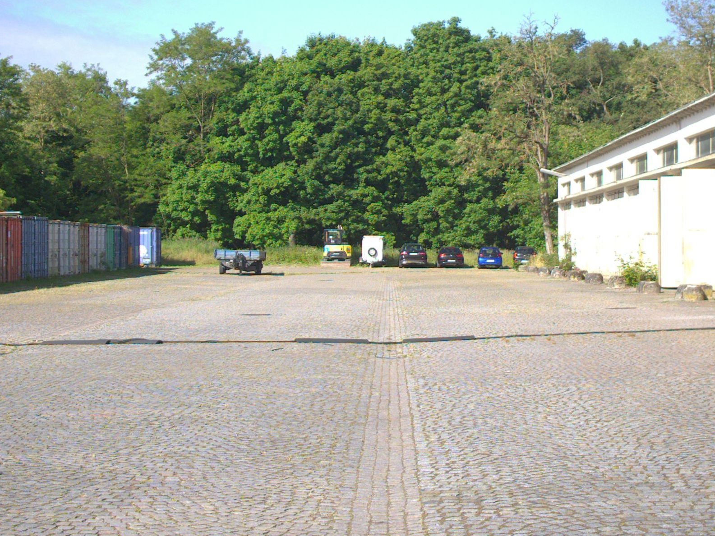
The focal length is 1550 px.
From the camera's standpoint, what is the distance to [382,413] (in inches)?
584

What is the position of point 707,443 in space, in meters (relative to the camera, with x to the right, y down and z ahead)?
(2.70, 1.34, 11.92)

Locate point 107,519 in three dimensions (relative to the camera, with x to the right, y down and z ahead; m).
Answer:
(-1.40, 1.40, 8.67)

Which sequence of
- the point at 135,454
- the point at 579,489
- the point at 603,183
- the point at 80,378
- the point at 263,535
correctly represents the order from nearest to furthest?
the point at 263,535, the point at 579,489, the point at 135,454, the point at 80,378, the point at 603,183

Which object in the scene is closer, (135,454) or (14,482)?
(14,482)

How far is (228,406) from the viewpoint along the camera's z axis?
15090mm

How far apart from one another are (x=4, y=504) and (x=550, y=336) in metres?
17.9

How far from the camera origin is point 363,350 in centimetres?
2383

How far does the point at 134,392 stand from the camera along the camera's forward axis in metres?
16.4

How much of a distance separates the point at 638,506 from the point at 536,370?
412 inches

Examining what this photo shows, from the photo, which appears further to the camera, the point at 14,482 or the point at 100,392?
the point at 100,392

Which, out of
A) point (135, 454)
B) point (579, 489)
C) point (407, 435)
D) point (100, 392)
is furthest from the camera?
point (100, 392)

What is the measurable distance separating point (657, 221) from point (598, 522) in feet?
148

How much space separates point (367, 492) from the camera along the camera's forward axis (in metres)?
9.89

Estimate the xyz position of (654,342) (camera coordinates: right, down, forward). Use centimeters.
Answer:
(461, 115, 2402)

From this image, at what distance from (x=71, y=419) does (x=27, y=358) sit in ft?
28.1

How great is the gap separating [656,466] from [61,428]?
5108mm

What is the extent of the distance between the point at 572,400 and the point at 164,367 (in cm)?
645

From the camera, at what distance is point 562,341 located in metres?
24.6

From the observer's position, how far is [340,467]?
36.2ft

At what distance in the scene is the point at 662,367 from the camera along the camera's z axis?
19342 mm

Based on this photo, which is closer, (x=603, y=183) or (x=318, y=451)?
(x=318, y=451)

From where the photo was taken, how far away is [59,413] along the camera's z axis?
47.3ft
